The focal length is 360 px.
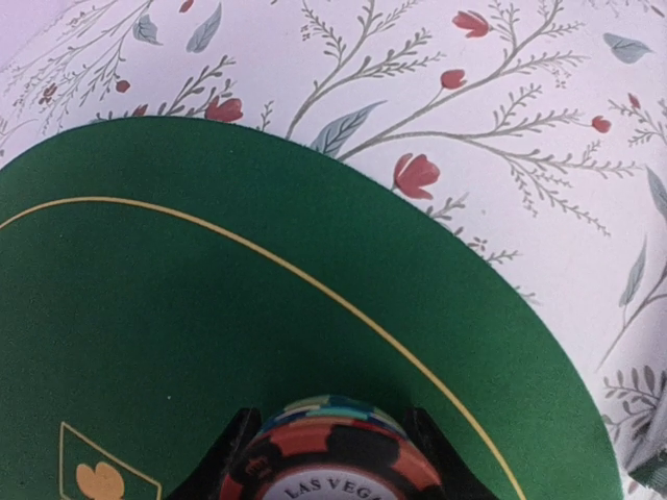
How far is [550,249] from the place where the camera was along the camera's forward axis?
0.325ft

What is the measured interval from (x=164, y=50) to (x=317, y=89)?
0.08 m

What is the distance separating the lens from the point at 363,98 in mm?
116

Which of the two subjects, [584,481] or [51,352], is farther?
[51,352]

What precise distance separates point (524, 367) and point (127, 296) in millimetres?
135

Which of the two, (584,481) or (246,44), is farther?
(246,44)

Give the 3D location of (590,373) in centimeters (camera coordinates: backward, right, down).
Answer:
(-9.0, 8.5, 4.2)

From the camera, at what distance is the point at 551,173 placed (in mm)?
103

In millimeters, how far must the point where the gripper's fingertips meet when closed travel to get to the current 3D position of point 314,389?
12

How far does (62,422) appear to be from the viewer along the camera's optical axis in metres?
0.11

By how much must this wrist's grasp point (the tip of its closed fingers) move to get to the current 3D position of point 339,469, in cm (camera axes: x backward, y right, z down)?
(3.4, 0.1, -0.8)

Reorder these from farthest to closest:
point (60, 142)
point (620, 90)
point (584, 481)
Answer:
point (60, 142), point (620, 90), point (584, 481)

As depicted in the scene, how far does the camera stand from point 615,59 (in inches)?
4.18

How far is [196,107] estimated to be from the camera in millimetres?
125

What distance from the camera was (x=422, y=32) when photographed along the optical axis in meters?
0.12

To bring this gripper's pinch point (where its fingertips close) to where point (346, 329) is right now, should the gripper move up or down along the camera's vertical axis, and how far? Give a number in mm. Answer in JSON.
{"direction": "up", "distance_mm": 27}

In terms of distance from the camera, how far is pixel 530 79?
0.359 ft

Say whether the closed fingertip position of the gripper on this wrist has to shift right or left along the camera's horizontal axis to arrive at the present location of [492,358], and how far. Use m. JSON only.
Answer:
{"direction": "right", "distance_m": 0.048}

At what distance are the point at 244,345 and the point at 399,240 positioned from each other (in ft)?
0.19

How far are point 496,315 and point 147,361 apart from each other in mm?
115

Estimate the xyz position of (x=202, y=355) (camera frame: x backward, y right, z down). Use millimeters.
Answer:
(-106, -41, 36)

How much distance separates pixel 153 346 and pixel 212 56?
0.381 feet

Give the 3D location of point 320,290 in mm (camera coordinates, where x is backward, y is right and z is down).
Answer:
(-105, -3, 13)

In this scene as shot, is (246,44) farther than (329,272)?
Yes

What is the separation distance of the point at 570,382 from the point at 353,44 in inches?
5.57

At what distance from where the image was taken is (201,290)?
0.360ft

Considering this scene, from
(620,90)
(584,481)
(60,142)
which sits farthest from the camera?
(60,142)
